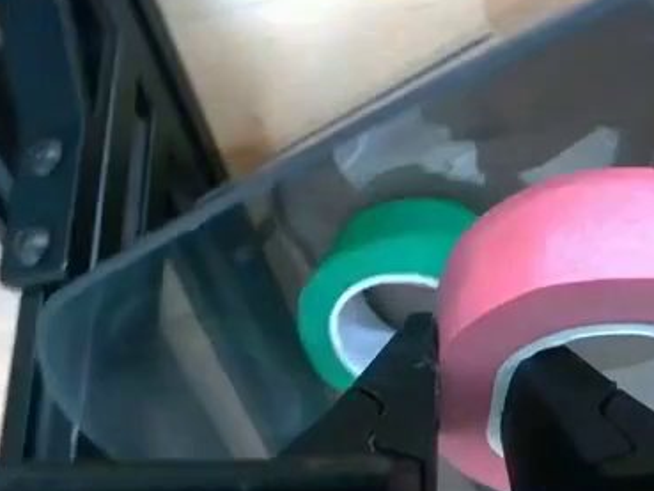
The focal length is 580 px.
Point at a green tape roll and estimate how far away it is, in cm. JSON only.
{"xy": [394, 243], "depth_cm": 14.7}
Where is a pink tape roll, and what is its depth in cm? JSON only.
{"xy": [622, 266], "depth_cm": 7.8}
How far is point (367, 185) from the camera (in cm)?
16.8
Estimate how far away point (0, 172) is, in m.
0.158
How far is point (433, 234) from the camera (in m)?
0.148
